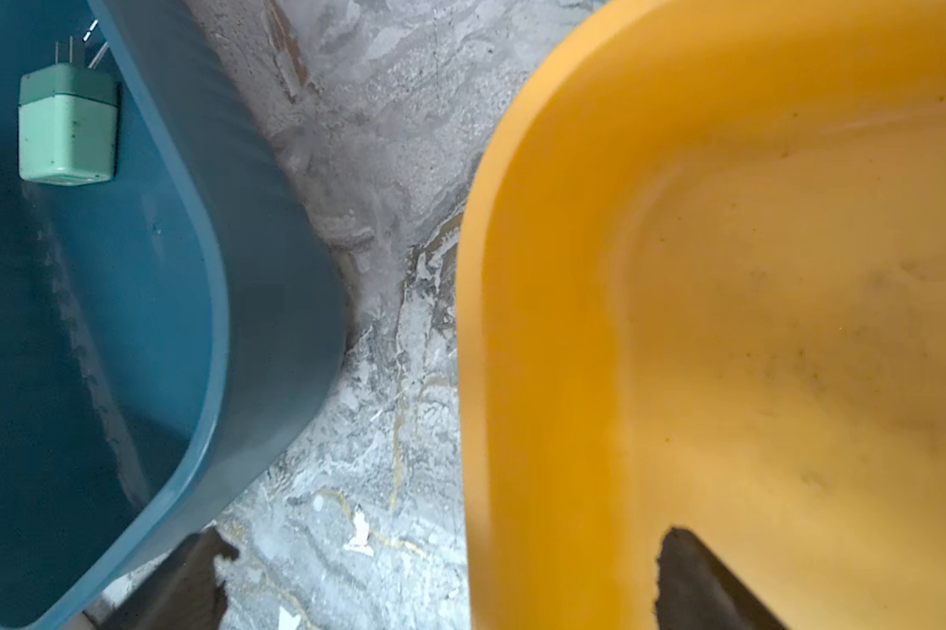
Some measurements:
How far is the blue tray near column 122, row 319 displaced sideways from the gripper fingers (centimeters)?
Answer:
15.3 left
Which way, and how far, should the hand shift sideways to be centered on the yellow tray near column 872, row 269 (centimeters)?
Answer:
9.4 right
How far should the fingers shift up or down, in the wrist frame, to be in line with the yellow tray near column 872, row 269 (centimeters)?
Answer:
2.7 up
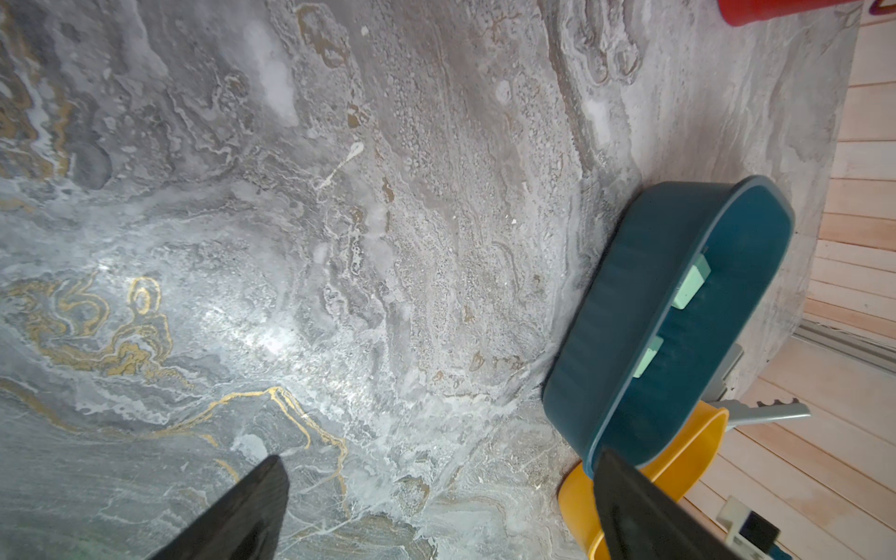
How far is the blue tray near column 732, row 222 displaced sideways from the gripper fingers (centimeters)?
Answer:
25.1 right
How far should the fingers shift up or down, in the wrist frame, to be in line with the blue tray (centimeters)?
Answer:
1.1 up
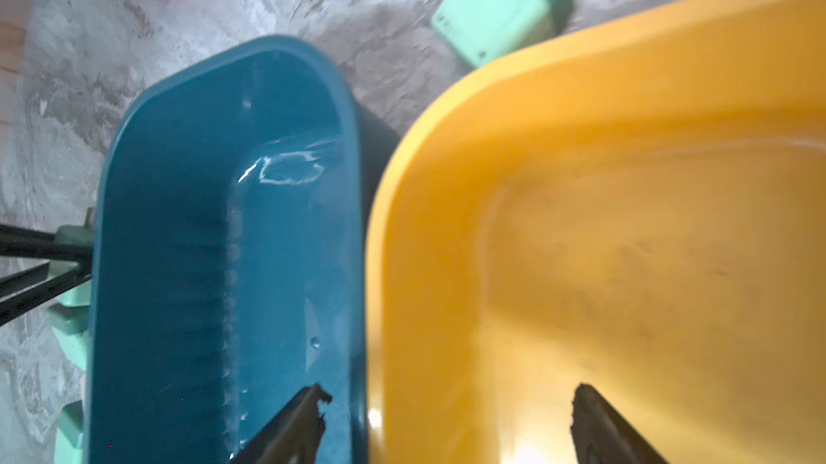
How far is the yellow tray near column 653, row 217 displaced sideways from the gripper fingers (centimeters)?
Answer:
7.5 right
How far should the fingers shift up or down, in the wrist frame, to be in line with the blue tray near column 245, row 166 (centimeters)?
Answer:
2.5 up
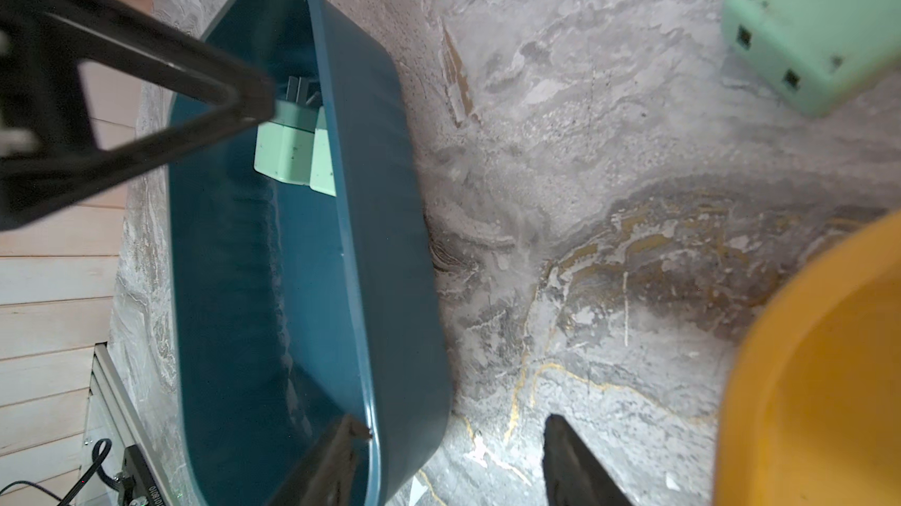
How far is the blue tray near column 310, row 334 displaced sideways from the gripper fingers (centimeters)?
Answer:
10.1 left
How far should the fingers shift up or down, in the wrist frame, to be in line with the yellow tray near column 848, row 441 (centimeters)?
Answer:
0.4 down
